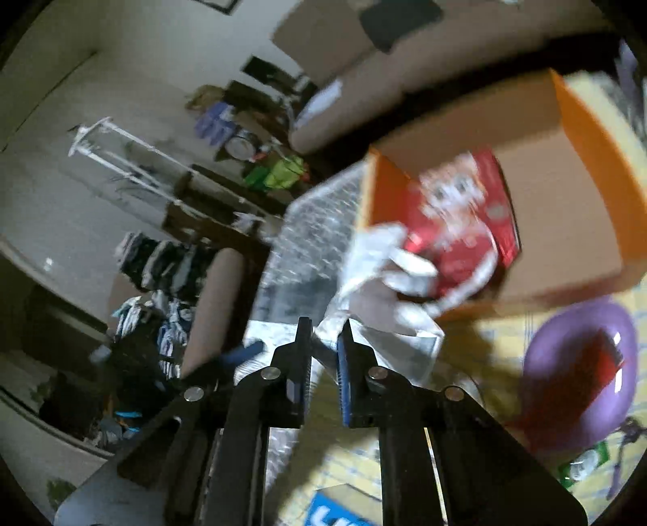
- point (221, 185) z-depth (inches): 53.3
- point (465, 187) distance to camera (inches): 10.2
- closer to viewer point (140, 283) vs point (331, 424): point (331, 424)
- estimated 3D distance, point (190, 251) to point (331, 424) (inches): 43.5
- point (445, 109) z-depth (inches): 9.8
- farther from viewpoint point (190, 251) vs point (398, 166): point (190, 251)
